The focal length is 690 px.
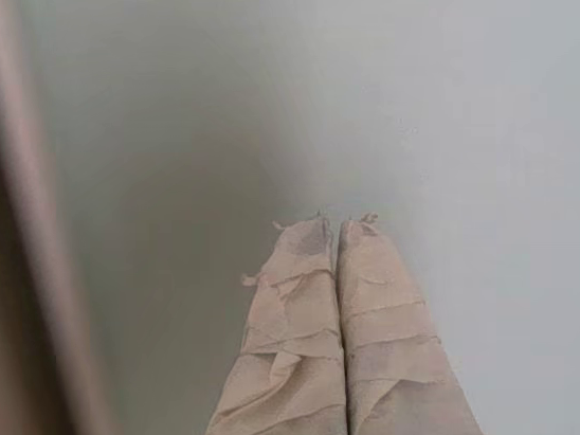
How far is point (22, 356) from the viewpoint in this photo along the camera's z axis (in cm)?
24.4

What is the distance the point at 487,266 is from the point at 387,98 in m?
0.077

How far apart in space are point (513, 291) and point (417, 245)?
4.4 centimetres

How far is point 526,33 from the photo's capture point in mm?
230

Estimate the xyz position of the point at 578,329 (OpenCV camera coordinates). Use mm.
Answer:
(114, 45, 273)

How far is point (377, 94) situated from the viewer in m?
0.234

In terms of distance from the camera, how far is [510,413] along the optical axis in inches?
11.33

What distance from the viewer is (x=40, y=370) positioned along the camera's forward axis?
0.249m

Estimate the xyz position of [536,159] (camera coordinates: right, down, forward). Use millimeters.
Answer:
(86, -20, 247)

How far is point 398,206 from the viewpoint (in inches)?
9.89

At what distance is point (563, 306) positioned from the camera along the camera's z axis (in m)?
0.269

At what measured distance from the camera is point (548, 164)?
0.248m

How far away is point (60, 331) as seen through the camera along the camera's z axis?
24.8 cm

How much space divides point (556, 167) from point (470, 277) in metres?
0.050

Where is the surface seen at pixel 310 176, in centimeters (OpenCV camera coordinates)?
(0.7, -1.4, 24.4)
